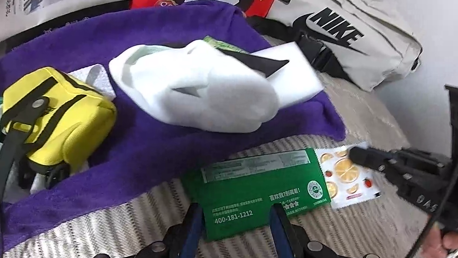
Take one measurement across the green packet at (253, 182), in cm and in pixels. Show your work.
Actual span ≈ 5.3 cm
Endpoints: (245, 157), (267, 224)
Span in the image = √((267 - 245)² + (224 - 157)²) = 71 px
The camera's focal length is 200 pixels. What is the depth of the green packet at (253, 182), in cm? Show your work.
Depth = focal length · actual span / span in the image = 200 · 5.3 / 71 = 14.9 cm
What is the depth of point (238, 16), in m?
0.22
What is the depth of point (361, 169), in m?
0.19
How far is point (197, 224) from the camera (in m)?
0.10
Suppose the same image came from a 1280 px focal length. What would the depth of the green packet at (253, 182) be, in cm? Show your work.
Depth = focal length · actual span / span in the image = 1280 · 5.3 / 71 = 95.5 cm
